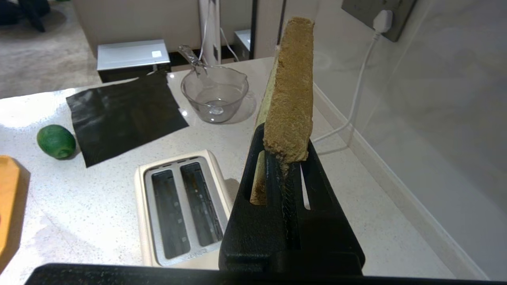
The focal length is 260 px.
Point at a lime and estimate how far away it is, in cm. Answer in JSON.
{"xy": [55, 137], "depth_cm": 54.3}
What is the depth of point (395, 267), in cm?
47.2
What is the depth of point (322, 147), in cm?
65.5
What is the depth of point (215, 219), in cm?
33.7
